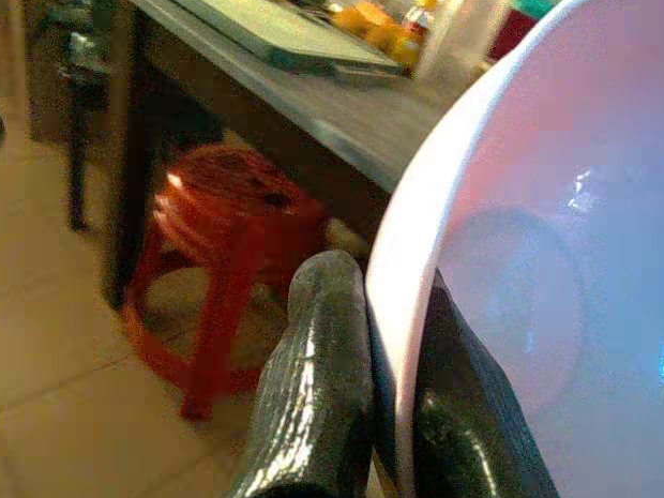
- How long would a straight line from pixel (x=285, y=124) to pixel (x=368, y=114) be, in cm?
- 11.0 centimeters.
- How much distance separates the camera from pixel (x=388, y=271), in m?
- 0.072 meters.
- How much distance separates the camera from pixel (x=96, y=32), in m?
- 0.924 meters.
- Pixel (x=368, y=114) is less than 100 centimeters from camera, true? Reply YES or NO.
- YES.
